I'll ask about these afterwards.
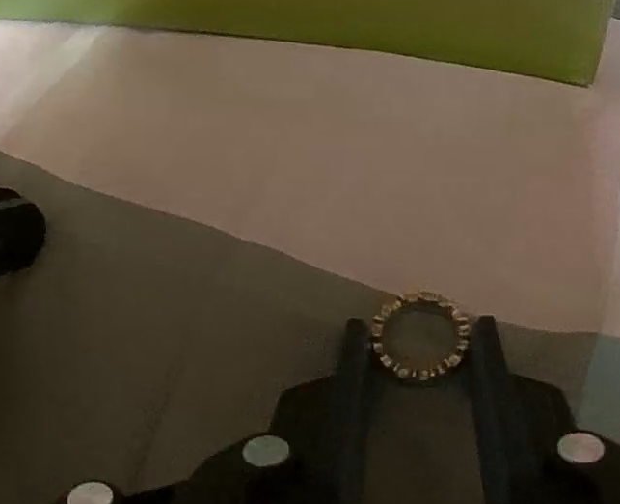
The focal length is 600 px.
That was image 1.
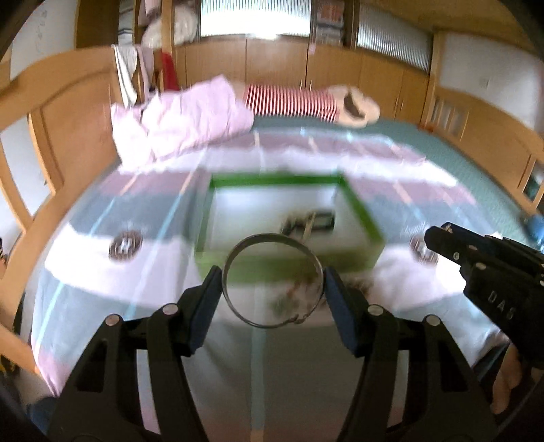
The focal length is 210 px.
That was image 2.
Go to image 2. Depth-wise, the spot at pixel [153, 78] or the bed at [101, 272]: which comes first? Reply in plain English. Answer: The bed at [101, 272].
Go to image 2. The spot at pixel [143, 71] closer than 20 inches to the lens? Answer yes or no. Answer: no
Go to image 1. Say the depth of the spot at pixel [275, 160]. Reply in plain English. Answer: I'd say 6.3 inches.
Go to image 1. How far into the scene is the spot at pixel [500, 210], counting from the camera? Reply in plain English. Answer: Somewhere near 5.6 inches.
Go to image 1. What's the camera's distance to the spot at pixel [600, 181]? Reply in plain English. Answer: The spot at pixel [600, 181] sits about 5.6 inches away.
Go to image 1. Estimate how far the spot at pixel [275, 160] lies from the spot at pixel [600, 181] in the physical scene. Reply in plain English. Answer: Somewhere around 3.5 inches.
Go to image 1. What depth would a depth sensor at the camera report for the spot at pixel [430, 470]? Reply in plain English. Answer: Roughly 4.4 inches from the viewpoint.
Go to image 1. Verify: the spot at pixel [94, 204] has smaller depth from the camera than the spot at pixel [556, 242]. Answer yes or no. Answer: no
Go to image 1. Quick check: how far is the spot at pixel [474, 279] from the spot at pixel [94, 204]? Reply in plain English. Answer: About 4.1 inches.
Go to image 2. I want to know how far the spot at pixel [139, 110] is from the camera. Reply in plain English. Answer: I'd estimate 23.4 inches.
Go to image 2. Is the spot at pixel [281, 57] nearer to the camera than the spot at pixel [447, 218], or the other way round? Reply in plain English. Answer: It looks like the spot at pixel [447, 218] is nearer.
